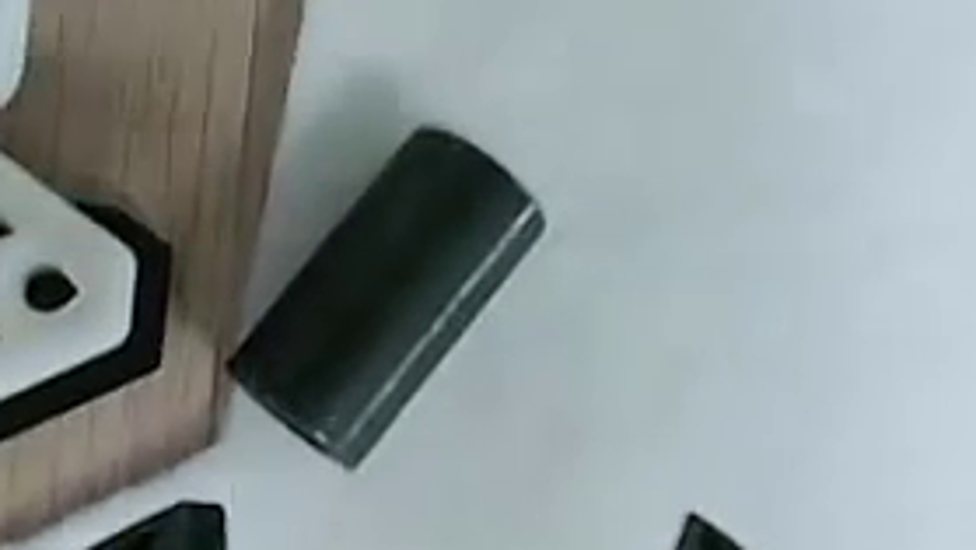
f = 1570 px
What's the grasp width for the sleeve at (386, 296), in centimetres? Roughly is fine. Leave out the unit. 2
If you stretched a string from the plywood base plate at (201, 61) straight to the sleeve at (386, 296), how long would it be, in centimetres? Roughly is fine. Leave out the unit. 4
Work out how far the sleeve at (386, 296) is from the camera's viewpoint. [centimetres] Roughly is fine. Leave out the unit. 16
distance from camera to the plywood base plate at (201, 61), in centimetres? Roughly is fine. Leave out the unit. 18
